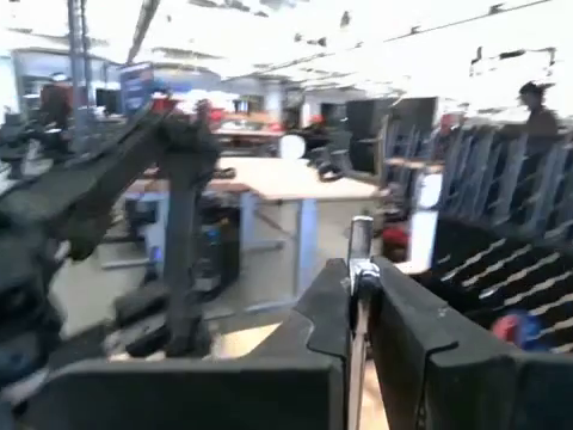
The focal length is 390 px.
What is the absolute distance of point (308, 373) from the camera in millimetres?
34

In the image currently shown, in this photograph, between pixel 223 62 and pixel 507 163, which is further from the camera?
pixel 223 62

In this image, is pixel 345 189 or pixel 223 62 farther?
pixel 223 62

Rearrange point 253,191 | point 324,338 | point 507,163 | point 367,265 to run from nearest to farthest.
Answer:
point 324,338, point 367,265, point 507,163, point 253,191

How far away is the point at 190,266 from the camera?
1.786ft

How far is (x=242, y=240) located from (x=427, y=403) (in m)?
2.905

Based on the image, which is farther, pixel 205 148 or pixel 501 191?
pixel 205 148

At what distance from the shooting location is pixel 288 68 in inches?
188.12

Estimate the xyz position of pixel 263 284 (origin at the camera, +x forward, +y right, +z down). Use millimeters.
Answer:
(2646, -152, 474)

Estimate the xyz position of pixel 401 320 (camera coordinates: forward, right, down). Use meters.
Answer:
(0.070, 0.021, 0.020)

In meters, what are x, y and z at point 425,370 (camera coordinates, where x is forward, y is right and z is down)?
(0.060, 0.022, 0.025)

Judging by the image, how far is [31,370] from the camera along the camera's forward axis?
0.232 m

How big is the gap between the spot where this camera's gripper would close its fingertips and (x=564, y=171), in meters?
0.304

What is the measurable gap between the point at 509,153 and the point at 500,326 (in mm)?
163

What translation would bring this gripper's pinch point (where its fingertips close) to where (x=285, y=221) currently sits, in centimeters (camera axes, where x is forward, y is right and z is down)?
(395.8, -1.6, 5.0)

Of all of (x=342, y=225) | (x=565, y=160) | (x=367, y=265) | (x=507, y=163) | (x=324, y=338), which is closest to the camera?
(x=324, y=338)

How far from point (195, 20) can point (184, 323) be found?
4642 millimetres

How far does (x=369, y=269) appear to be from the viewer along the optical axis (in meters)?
0.096

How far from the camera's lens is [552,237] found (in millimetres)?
326

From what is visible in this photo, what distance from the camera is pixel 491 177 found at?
0.375 m

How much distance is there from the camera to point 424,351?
0.060 metres

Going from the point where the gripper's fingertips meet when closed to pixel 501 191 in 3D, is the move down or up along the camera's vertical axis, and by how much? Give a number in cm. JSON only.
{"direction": "up", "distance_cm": 4.2}

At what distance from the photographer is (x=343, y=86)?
4887 mm

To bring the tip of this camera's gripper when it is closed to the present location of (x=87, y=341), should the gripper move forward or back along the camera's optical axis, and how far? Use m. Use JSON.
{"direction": "forward", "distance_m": 0.150}

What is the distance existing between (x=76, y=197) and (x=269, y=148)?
4.366 m

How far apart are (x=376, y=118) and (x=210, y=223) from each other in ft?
8.668

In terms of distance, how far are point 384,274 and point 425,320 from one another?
2.4cm
